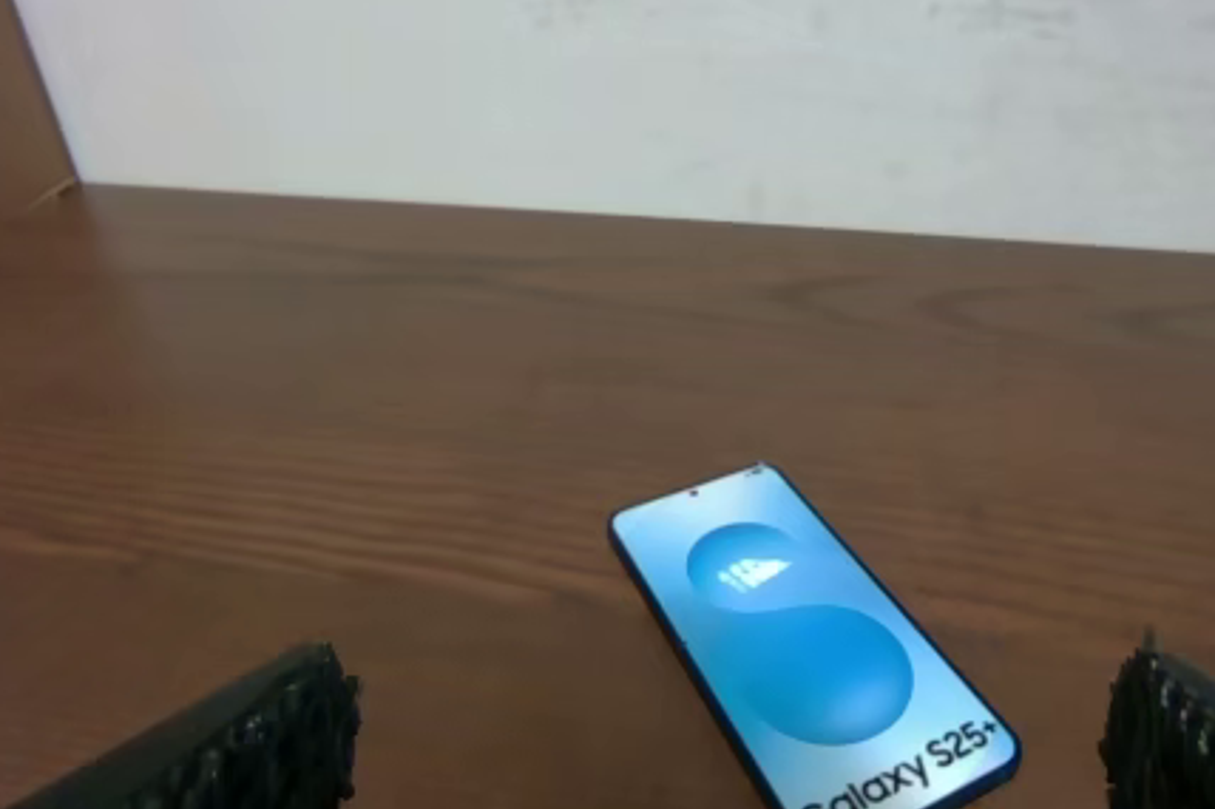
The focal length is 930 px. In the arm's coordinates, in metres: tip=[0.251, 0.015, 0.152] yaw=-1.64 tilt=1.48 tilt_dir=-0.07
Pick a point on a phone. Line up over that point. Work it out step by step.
Phone: at (875, 742)
Where the gripper would land: below the image
Offset right in the image ≈ 0.044 m
Offset up in the image ≈ 0.110 m
Image right, in the arm's axes = (cos(yaw), sin(yaw)) = (cos(-1.64), sin(-1.64)) = (-0.069, -0.998)
Image up, in the arm's axes = (-sin(yaw), cos(yaw)) = (0.998, -0.069)
Move = offset right * image right + offset up * image up = 0.044 * (-0.069, -0.998) + 0.110 * (0.998, -0.069) = (0.107, -0.052) m
Goal = tip + move = (0.251, 0.015) + (0.107, -0.052) = (0.358, -0.037) m
Length of the move = sqrt(0.107^2 + (-0.052)^2) = 0.119 m
Already lined up (within 0.02 m)? 0.119 >= 0.02, so no
